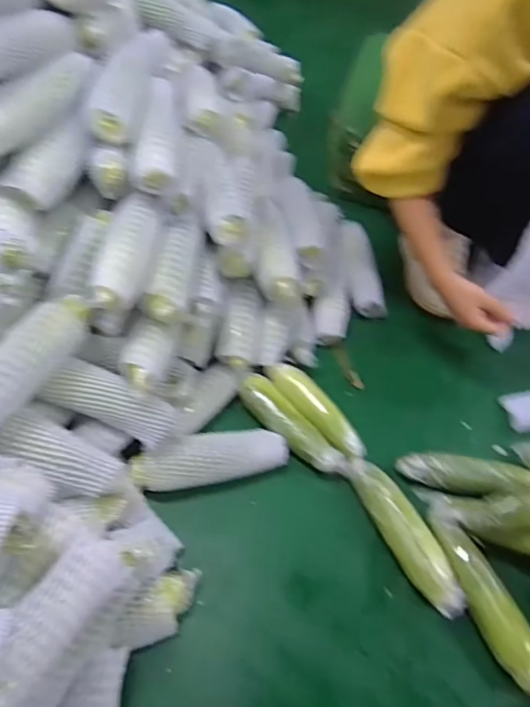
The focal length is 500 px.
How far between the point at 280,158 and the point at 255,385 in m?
0.514

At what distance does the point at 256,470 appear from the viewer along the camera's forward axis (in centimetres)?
73.1

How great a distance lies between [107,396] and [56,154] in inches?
12.54

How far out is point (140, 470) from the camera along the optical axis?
69.8cm

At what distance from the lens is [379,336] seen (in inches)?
36.70

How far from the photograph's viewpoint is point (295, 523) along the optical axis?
28.65 inches

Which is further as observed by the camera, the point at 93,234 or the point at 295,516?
the point at 295,516

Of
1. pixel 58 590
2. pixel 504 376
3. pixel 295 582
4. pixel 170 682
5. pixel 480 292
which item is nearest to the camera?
pixel 58 590

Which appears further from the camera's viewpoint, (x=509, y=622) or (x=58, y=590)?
(x=509, y=622)

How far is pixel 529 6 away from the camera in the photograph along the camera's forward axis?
1.935ft

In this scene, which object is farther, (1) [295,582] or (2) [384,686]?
(1) [295,582]

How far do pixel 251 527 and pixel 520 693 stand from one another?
14.89 inches

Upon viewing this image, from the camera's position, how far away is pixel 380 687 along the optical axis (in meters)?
0.612

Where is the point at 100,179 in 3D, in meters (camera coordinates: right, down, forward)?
(-0.217, -0.228, 0.650)

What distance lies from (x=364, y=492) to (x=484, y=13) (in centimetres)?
62.1

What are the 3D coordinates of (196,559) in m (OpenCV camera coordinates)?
(-0.098, 0.291, 0.691)

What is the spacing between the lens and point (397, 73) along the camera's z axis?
71.7cm

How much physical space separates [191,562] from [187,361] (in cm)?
29.8

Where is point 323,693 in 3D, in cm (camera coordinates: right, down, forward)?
(7.3, 42.2, 60.8)

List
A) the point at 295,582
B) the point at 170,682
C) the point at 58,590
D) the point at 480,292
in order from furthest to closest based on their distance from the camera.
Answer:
the point at 480,292, the point at 295,582, the point at 170,682, the point at 58,590

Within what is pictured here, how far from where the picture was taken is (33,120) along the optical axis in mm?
612

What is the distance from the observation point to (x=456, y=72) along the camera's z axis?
651mm

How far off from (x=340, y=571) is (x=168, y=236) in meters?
0.522
